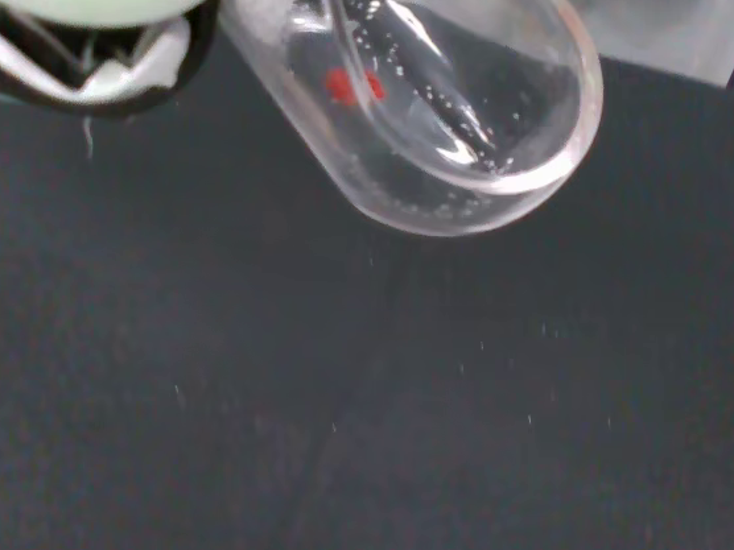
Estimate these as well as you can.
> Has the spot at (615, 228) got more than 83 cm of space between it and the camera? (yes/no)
No.
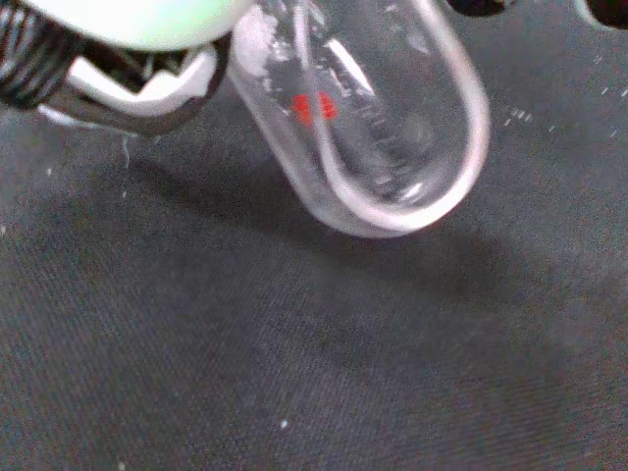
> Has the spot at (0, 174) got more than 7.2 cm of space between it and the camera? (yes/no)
Yes.
